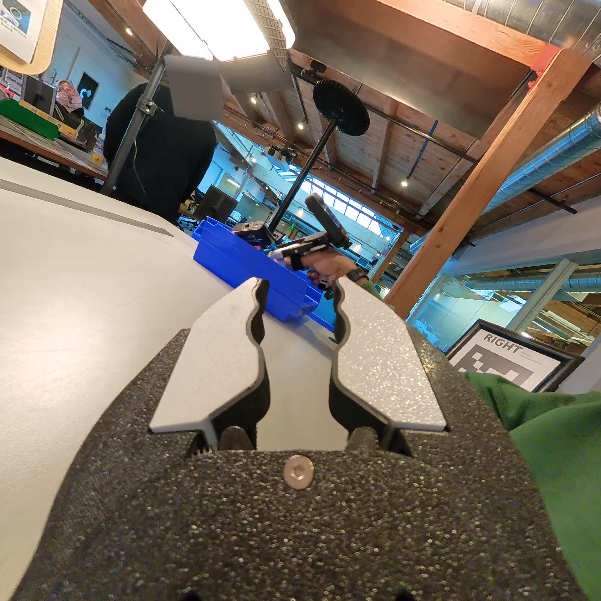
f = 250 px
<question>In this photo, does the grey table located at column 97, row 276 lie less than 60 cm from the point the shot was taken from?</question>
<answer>yes</answer>
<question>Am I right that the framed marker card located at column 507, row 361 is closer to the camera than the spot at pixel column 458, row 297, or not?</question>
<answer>yes</answer>
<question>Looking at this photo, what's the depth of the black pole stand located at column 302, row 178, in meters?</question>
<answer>1.651 m</answer>
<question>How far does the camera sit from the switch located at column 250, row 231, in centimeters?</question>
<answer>58.5 cm</answer>
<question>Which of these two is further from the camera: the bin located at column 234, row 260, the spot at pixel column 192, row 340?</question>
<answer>the bin located at column 234, row 260</answer>
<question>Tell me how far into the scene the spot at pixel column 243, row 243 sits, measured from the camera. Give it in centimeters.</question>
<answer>53.2 cm</answer>
